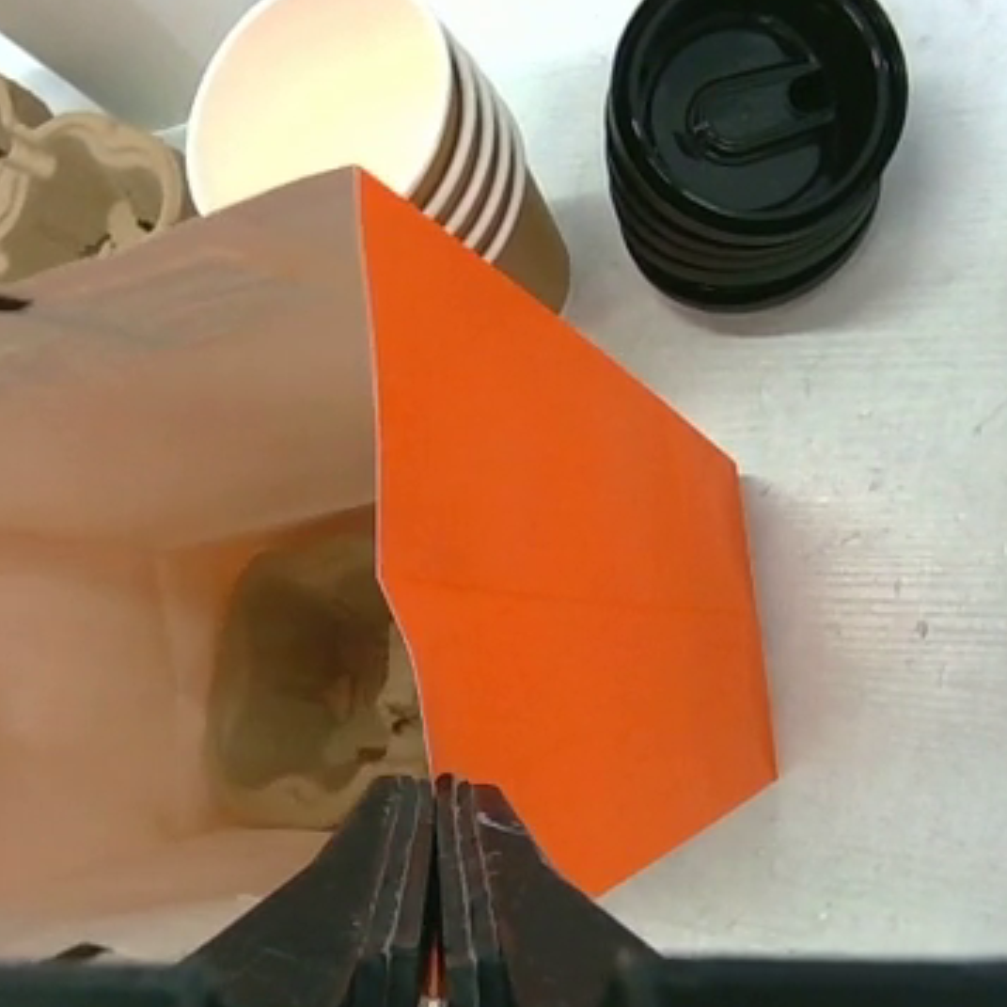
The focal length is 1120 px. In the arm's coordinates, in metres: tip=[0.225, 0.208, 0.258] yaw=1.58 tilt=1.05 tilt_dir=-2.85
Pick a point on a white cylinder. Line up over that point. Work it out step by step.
White cylinder: pixel (128, 21)
Going straight down, the gripper lands at: (537, 755)
Error right in the image ≈ -0.246 m
Error up in the image ≈ 0.312 m
Image right, in the arm's axes = (cos(yaw), sin(yaw)) = (cos(1.58), sin(1.58)) = (-0.009, 1.000)
Image up, in the arm's axes = (-sin(yaw), cos(yaw)) = (-1.000, -0.009)
Move = error right × image right + error up × image up = -0.246 × (-0.009, 1.000) + 0.312 × (-1.000, -0.009) = (-0.310, -0.249) m
New position = tip + move = (0.225, 0.208) + (-0.310, -0.249) = (-0.085, -0.041) m
Distance to move = √((-0.310)² + (-0.249)²) = 0.398 m
Lined up before moving (within 0.02 m)? 0.398 ≥ 0.02, so no
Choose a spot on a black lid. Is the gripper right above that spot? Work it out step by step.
Black lid: pixel (763, 83)
Going straight down, the gripper lands at: (537, 755)
Error right in the image ≈ 0.017 m
Error up in the image ≈ 0.210 m
Image right, in the arm's axes = (cos(yaw), sin(yaw)) = (cos(1.58), sin(1.58)) = (-0.009, 1.000)
Image up, in the arm's axes = (-sin(yaw), cos(yaw)) = (-1.000, -0.009)
Move = error right × image right + error up × image up = 0.017 × (-0.009, 1.000) + 0.210 × (-1.000, -0.009) = (-0.210, 0.015) m
New position = tip + move = (0.225, 0.208) + (-0.210, 0.015) = (0.015, 0.223) m
Distance to move = √((-0.210)² + 0.015²) = 0.211 m
Lined up (within 0.02 m)? 0.211 ≥ 0.02, so no
